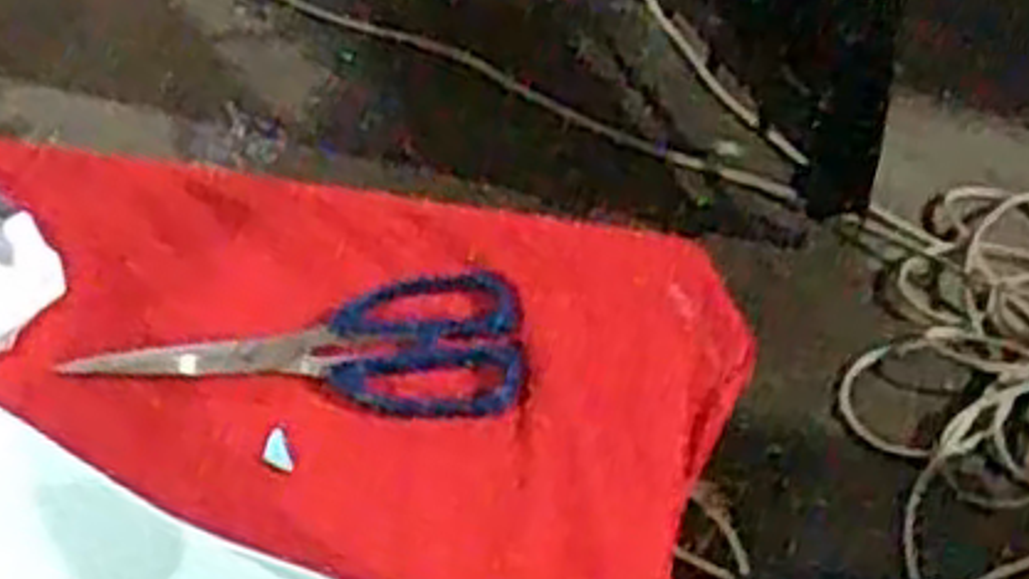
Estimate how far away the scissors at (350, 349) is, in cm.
63.0
